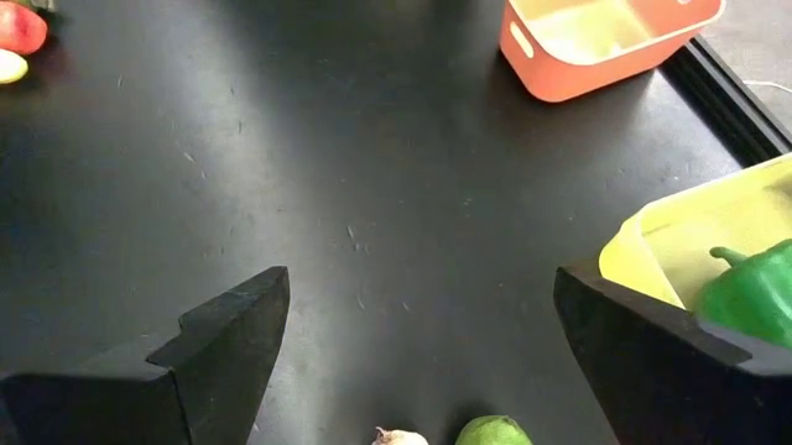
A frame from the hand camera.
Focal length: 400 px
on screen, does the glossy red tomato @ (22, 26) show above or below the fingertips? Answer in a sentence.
In the image, the glossy red tomato @ (22, 26) is above the fingertips.
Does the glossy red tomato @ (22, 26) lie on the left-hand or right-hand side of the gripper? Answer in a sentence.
From the hand's current position, the glossy red tomato @ (22, 26) is to the left.
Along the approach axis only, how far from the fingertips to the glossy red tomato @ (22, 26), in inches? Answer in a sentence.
The approach depth from the fingertips to the glossy red tomato @ (22, 26) is about 10.7 inches.
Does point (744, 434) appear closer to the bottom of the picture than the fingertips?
Yes.
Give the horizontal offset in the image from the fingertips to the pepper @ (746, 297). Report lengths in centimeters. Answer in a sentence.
To line the gripper up with the pepper @ (746, 297), it needs to move 18.9 centimeters right.
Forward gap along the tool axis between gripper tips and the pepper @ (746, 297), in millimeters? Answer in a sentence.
For the fingertips to be even with the pepper @ (746, 297), the arm must advance 101 millimeters.
